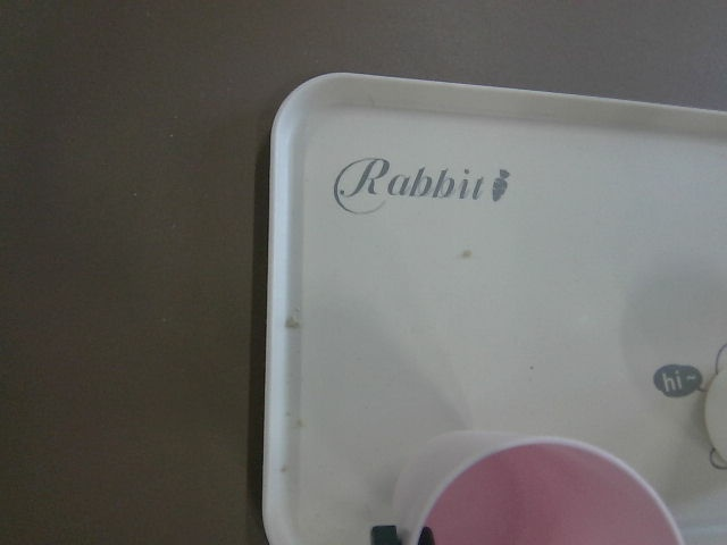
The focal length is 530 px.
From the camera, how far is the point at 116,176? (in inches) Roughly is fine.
~9 in
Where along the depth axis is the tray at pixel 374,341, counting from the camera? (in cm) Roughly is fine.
~24 cm
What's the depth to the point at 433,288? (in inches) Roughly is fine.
~10 in
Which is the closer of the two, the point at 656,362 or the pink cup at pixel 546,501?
the pink cup at pixel 546,501
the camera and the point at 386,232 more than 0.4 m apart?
no
